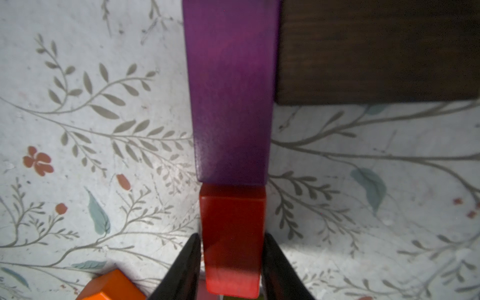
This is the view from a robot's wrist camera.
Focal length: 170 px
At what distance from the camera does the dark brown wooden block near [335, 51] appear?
49 mm
